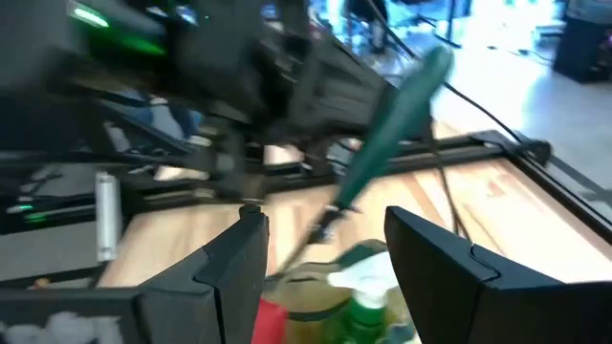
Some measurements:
### Along the direction of approach, how far does the smooth teal-green handle lie ahead of the tips? Answer in inches. Just the number.
1.8

### Looking through the wrist camera, do I go up or down to face the smooth teal-green handle head-on?
up

### Find the left/right offset of the smooth teal-green handle relative to the tips of the gripper. Answer in inches. Just the number. Count right as positive.
+1.3

